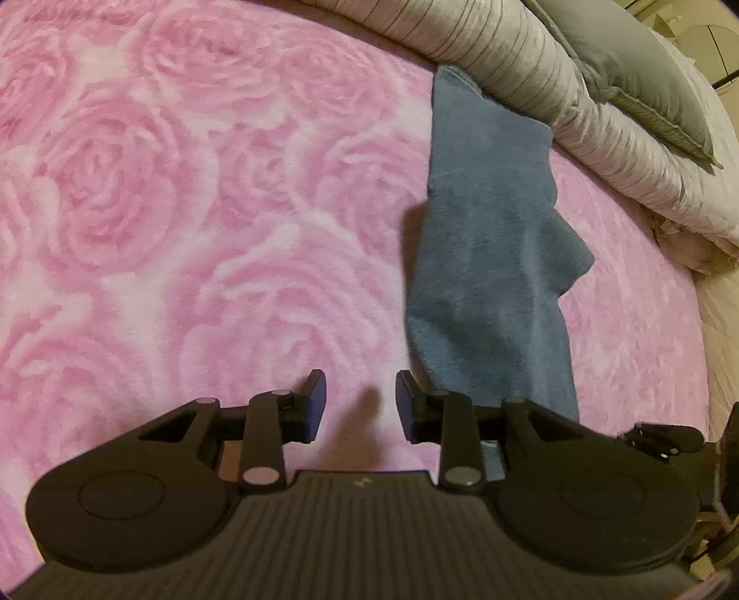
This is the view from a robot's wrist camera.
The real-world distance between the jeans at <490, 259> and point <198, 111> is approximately 21.4 cm.
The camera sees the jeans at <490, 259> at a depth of 21.3 cm.
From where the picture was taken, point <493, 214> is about 21.9 cm away.
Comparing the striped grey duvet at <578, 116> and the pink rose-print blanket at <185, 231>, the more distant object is the striped grey duvet.
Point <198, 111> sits 18.8 cm from the camera.
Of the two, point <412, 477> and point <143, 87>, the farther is point <143, 87>.
